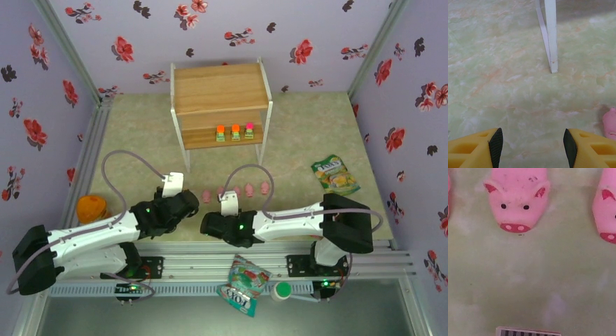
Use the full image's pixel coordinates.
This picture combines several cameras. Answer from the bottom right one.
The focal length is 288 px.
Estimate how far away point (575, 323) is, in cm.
14.6
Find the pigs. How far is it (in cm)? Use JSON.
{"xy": [517, 183], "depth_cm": 14.1}
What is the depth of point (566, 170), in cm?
16.8
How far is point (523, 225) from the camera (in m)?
0.150
